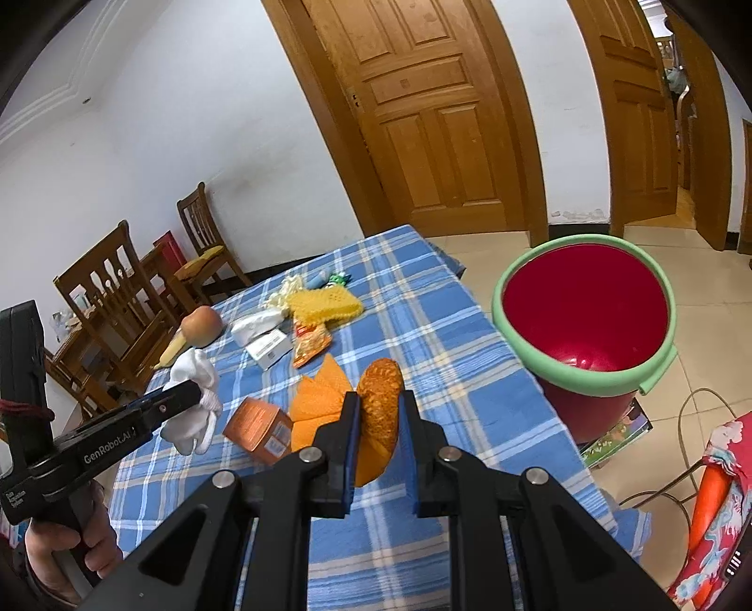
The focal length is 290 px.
How far back from the lens is the banana, in cm? Tell me briefly.
Its depth is about 42.8 centimetres.

Looking at this photo, is the small orange box seen at (259, 430) or the apple farther from where the picture was taken? Tell me briefly.
Farther: the apple

Which is closer to where the photo was taken from, the snack packet or the white cloth? Tell me briefly.
The white cloth.

What's the length of the vector from the tissue box seen at (270, 348) to the apple seen at (202, 325), in cm? Tell me briefly.
roughly 18.0 centimetres

Find the true width of the tissue box seen at (270, 348). Measure in cm. Tell me briefly.
Roughly 5.0 centimetres.

